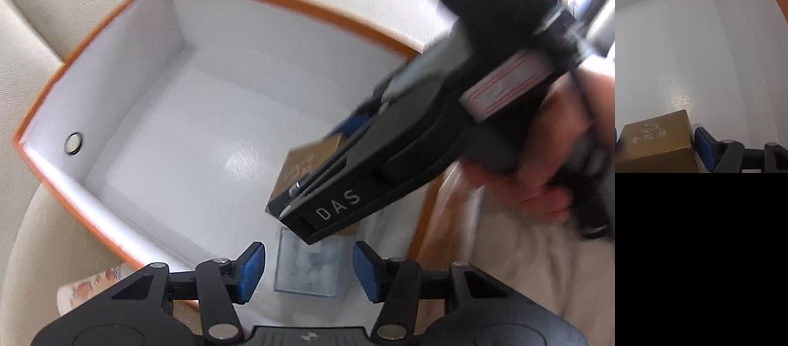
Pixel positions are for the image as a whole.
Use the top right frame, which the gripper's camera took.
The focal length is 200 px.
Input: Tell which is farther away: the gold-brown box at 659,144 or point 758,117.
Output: point 758,117
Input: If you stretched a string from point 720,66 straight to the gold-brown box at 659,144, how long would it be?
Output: 13.7 cm
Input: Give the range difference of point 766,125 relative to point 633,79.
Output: -4.0 cm
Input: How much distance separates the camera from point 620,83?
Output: 23.9 cm
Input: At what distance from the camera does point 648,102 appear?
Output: 22.6 cm
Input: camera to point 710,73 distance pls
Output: 22.9 cm
